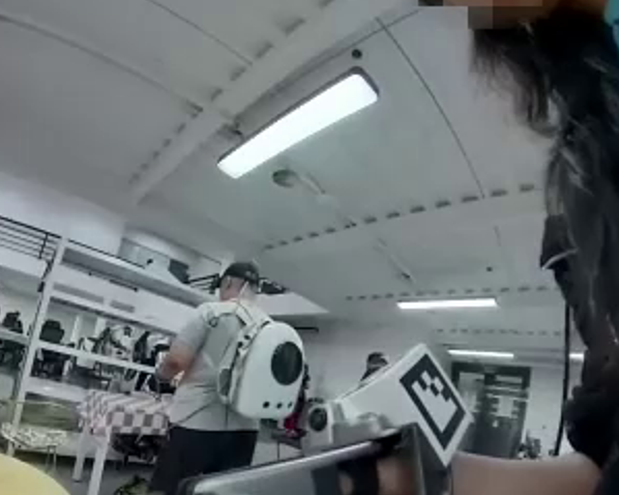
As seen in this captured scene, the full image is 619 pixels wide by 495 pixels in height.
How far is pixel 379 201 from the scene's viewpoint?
323.8cm

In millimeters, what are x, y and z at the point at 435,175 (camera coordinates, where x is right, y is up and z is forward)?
(1038, 606, 2795)

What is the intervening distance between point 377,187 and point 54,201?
7.062 m

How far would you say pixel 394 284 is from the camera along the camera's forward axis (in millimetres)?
4895

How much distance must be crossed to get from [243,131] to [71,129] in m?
1.558

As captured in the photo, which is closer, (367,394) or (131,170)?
(367,394)

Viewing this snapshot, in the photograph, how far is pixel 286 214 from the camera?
3.654m

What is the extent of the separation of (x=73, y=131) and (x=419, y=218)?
129.93 inches

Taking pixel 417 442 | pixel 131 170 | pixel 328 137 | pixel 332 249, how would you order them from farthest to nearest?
1. pixel 332 249
2. pixel 131 170
3. pixel 328 137
4. pixel 417 442

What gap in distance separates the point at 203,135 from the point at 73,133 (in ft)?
4.347

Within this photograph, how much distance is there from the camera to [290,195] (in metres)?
3.303

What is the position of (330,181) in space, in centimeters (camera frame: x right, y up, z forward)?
(19.4, 59.2, 304.9)

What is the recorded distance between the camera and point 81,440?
1.577 m

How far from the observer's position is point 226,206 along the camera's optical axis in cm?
354.6

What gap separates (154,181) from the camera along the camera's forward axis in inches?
110.36

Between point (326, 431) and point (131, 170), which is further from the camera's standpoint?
point (131, 170)

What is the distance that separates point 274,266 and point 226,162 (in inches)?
104.54

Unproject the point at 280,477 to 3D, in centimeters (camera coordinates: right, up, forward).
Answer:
(-0.6, -11.2, 13.1)

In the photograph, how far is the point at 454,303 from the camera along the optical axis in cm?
402.8

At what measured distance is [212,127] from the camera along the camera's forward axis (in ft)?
7.210

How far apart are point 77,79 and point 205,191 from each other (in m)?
1.676

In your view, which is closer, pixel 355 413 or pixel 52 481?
pixel 355 413

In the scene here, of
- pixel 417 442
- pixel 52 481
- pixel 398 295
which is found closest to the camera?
pixel 417 442
